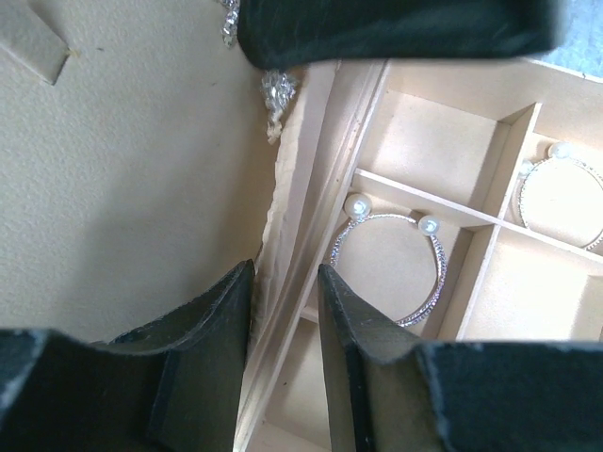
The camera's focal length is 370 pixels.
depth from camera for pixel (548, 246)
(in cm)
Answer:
19.6 centimeters
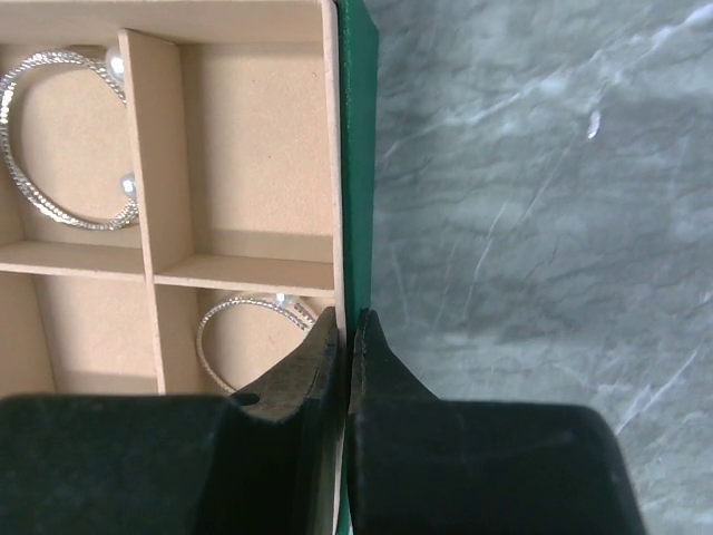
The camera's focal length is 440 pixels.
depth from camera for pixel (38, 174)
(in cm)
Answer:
16.7 centimeters
